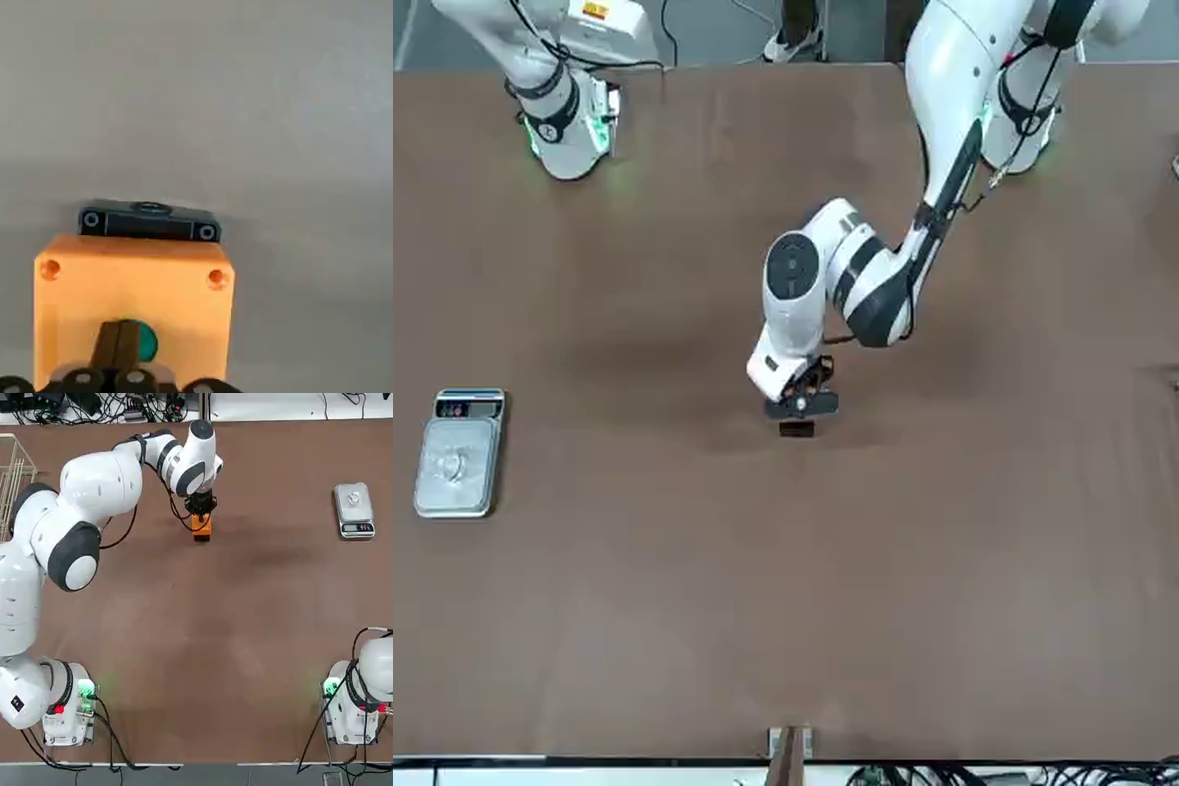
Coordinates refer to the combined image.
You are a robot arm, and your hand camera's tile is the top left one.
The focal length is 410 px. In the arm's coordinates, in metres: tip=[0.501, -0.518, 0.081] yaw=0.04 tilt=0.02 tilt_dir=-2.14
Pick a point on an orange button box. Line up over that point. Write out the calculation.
Orange button box: at (132, 307)
Spot straight below the gripper: (133, 278)
Error right in the picture ≈ 0.005 m
Error up in the picture ≈ 0.013 m (as if seen from straight overhead; perspective puts the point's pixel below the landing spot)
Picture right, in the arm's axes = (cos(yaw), sin(yaw)) = (cos(0.04), sin(0.04)) = (0.999, 0.040)
Picture up, in the arm's axes = (-sin(yaw), cos(yaw)) = (-0.040, 0.999)
Move = error right × picture right + error up × picture up = 0.005 × (0.999, 0.040) + 0.013 × (-0.040, 0.999) = (0.004, 0.013) m
New position = tip + move = (0.501, -0.518) + (0.004, 0.013) = (0.505, -0.505) m
Distance to move = √(0.004² + 0.013²) = 0.014 m
Lined up to begin with (within 0.02 m)? 0.014 < 0.02, so yes
